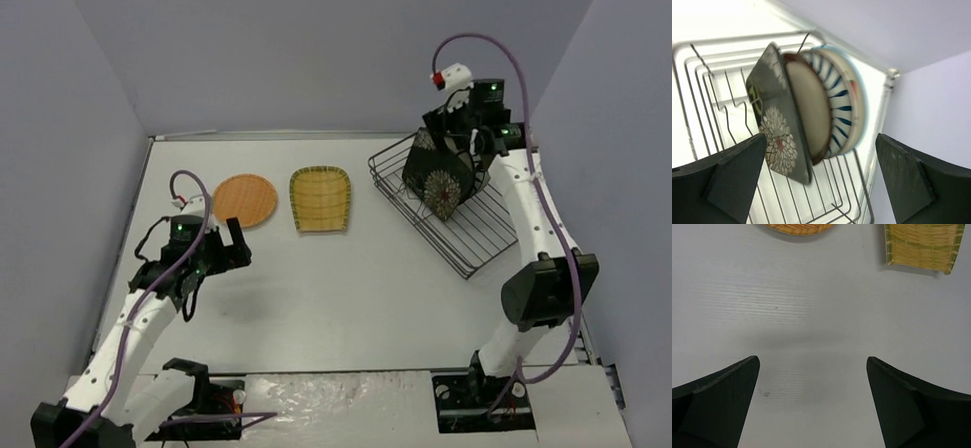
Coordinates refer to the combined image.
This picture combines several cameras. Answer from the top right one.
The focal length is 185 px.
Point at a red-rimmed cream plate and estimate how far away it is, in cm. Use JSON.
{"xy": [809, 107], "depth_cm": 26.5}
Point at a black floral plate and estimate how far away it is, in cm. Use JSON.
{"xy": [778, 140], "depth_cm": 29.9}
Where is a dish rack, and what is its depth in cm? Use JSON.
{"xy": [705, 88], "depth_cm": 36.8}
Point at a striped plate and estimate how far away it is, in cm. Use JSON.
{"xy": [842, 105], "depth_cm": 28.8}
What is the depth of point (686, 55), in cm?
36.1
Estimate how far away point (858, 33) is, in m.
0.47
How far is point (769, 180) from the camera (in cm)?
39.6
